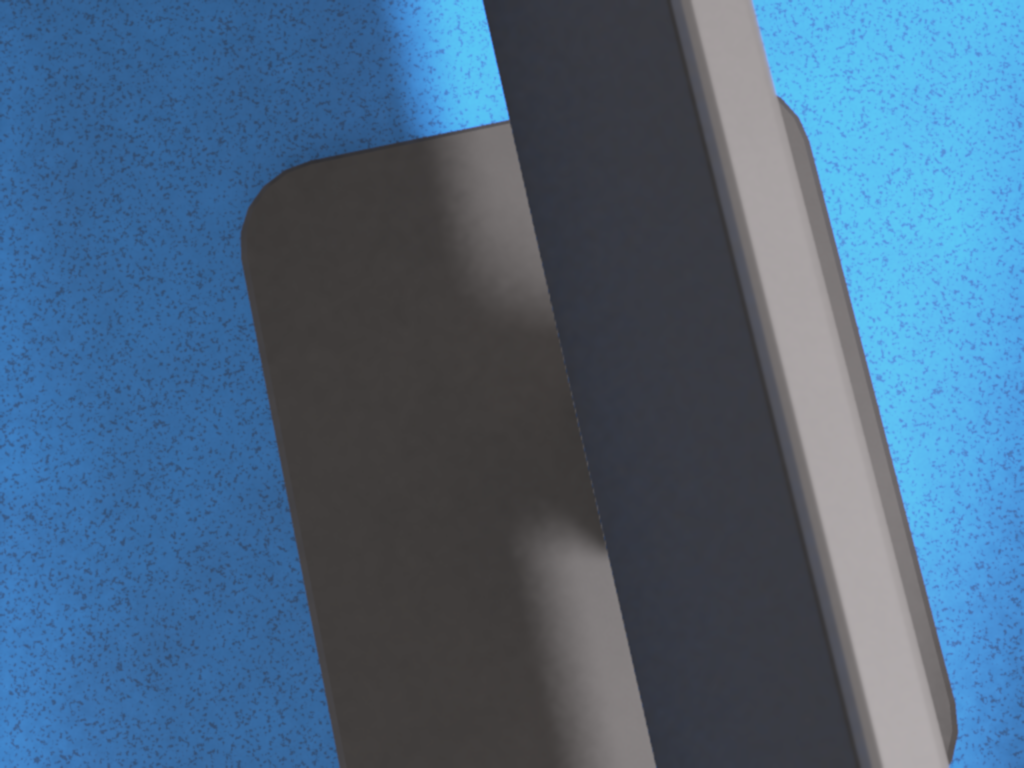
(1) At what distance from the camera does the spot at pixel (698, 3) appear?
1) 433 mm
2) 285 mm
Solution: 2
(2) Quick one: depth of the spot at pixel (594, 701)?
1) 686 mm
2) 472 mm
Solution: 1
(3) Depth estimate for the spot at pixel (872, 442), please.
1) 337 mm
2) 703 mm
3) 1469 mm
4) 161 mm
Solution: 2
(4) Taking 300 mm as the threshold, is the spot at pixel (417, 521) beyond it from the camera?
1) No
2) Yes
Solution: 2
(5) How far off is the spot at pixel (767, 49) from whoever took this picture?
1) 1289 mm
2) 745 mm
Solution: 2
(6) Let me know the depth of the spot at pixel (590, 572).
1) 1134 mm
2) 695 mm
3) 1851 mm
Solution: 2
